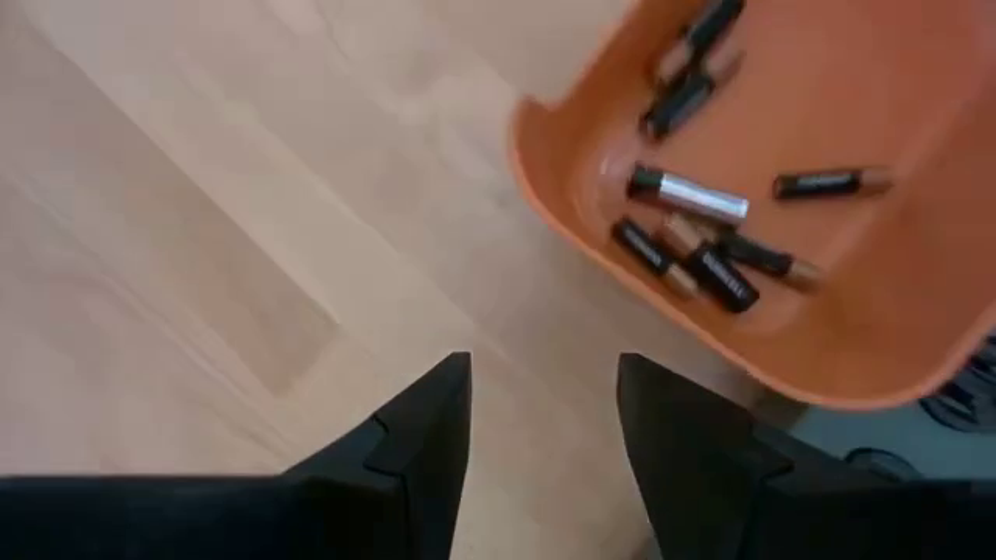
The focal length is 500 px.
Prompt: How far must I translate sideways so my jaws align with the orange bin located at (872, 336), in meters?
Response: About 0.107 m to the right, I think.

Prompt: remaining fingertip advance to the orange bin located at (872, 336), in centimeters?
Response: Roughly 4.7 cm ahead of the tips.

